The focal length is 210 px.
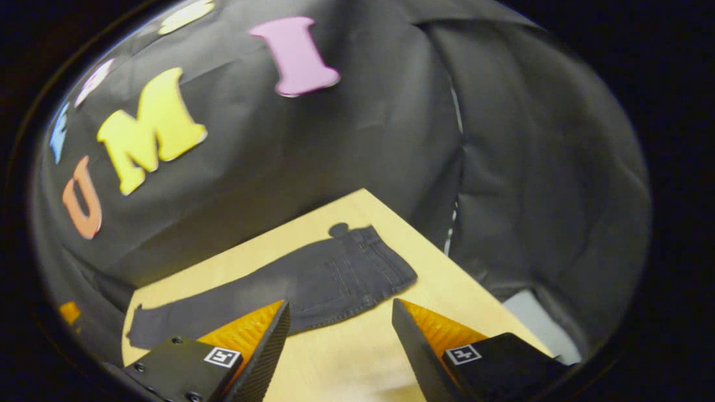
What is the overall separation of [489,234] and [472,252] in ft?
0.482

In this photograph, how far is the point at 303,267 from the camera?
14.52 inches

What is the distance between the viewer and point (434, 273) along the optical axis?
0.299 meters

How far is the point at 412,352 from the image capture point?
80 mm

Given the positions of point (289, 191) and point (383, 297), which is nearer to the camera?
point (383, 297)

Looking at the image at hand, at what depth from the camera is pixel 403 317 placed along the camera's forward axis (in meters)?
0.106

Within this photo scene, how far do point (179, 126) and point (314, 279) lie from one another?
0.549 m

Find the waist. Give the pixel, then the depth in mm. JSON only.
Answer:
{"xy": [387, 259], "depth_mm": 342}

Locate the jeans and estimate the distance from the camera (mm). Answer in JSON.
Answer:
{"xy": [286, 288], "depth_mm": 333}

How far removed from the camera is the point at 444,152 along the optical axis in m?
0.642

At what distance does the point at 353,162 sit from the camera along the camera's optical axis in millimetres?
580

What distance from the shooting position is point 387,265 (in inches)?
12.86

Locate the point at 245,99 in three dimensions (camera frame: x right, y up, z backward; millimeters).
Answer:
(-265, 293, -404)

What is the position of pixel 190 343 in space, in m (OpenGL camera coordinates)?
(-0.073, -0.070, -0.047)

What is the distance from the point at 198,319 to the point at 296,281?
0.880 ft

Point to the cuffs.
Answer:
(140, 327)

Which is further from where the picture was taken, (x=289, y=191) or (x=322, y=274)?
(x=289, y=191)

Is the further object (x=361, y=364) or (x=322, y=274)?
(x=322, y=274)

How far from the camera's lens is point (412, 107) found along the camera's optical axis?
21.94 inches

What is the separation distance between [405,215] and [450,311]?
18.92 inches
